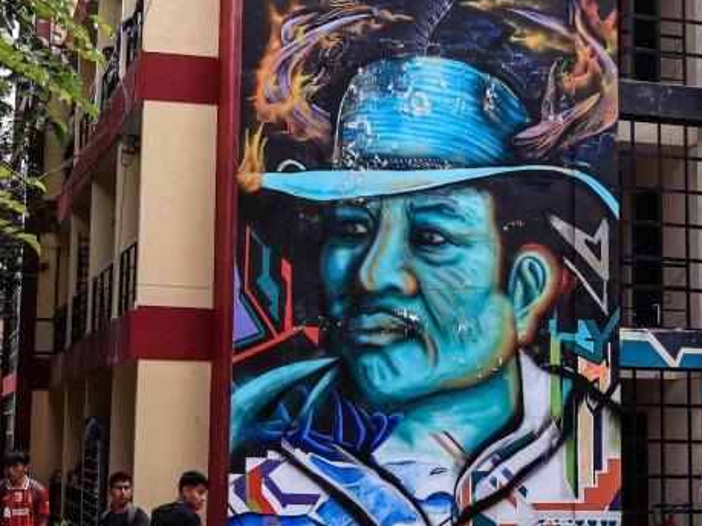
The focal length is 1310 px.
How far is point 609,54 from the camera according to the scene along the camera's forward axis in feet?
49.3

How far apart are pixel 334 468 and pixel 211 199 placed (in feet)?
10.5

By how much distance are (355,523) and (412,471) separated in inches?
31.7

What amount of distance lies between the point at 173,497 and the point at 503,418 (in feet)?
11.8

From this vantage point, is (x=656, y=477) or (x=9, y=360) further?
(x=9, y=360)

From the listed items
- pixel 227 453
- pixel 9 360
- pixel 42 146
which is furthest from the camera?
pixel 9 360

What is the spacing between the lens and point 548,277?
14.5 m

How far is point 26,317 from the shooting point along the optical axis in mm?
24321

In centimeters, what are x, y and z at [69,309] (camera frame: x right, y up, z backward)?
(-440, -73, -2034)

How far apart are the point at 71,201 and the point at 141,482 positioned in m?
8.50

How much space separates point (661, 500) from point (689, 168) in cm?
411

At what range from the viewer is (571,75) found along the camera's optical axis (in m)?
14.9

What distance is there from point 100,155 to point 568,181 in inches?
256

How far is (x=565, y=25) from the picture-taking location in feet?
48.9

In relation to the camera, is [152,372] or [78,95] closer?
[78,95]

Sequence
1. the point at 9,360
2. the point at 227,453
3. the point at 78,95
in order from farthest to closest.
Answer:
the point at 9,360 > the point at 227,453 > the point at 78,95

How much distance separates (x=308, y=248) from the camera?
13.8 m

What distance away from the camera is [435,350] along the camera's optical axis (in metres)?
14.0

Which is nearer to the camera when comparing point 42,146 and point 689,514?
point 689,514

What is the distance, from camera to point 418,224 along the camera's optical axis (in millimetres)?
14113

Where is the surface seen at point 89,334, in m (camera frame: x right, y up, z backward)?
(-3.52, -0.96, -17.53)

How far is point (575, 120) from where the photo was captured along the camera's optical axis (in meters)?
14.8

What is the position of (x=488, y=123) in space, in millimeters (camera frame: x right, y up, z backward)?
(1499, 1530, -14459)
